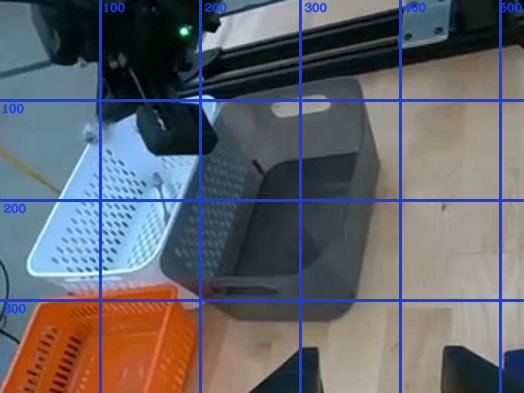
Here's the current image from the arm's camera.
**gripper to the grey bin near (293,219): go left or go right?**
left

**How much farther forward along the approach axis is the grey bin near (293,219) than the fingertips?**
~14.7 inches

